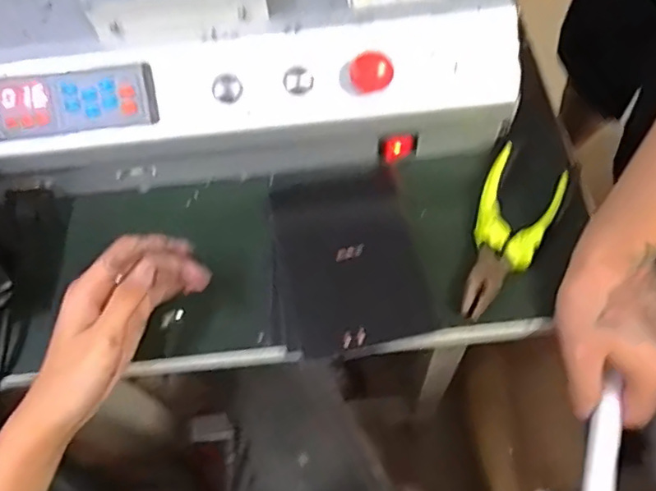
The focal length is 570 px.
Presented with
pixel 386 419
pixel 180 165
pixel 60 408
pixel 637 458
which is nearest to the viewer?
pixel 60 408

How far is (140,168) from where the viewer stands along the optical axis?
45.6cm

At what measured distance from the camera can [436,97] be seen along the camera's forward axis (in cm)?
39.8

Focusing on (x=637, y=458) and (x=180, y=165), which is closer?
(x=180, y=165)

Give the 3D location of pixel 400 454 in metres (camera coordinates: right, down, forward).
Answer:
(0.138, 0.397, 1.084)

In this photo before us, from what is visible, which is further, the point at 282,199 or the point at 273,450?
the point at 273,450

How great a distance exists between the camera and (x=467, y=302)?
1.321 feet

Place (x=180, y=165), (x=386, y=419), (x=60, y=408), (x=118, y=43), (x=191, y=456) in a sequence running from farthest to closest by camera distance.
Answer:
(x=191, y=456)
(x=386, y=419)
(x=180, y=165)
(x=118, y=43)
(x=60, y=408)

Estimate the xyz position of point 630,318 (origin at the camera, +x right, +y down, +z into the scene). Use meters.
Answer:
(0.193, 0.046, 0.365)

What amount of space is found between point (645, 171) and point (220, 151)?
29.0cm

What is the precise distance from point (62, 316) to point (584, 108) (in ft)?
2.745

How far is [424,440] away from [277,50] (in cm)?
87.9

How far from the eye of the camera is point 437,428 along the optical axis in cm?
107.2

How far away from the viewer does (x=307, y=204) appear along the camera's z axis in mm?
488

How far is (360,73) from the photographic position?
38.7cm

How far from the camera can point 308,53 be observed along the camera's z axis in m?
0.392

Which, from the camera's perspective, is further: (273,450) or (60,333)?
(273,450)

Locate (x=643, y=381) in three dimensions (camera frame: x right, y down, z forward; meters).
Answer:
(0.210, 0.091, 0.381)

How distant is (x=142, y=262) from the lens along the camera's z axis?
38.0 cm

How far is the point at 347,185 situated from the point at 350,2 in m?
0.146

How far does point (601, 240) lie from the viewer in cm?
37.6

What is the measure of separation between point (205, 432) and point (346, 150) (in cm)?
72.5

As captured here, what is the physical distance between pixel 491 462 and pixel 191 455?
664mm
